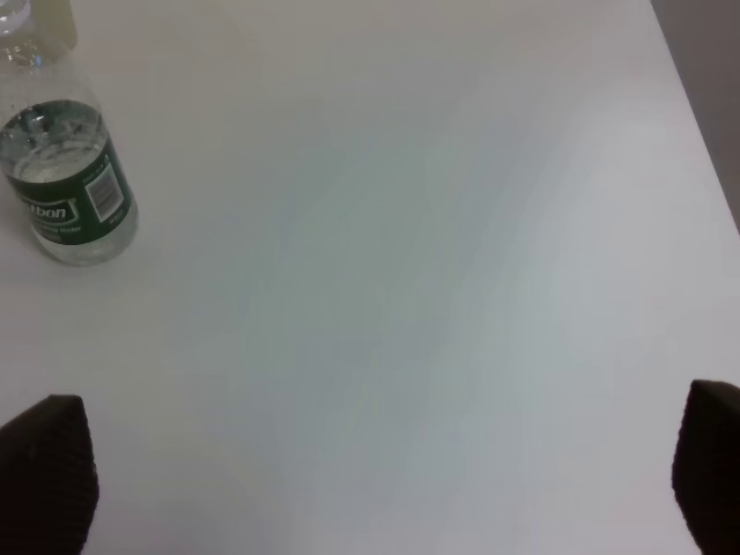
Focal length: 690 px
Should the hand be moved left or right to match up with the bottle at (63, 172)?
=> left
How far forward along the gripper's pointing direction does the bottle at (63, 172) sit relative to the gripper's fingertips (centimetres)? Round it. Leave out the unit.
=> 26
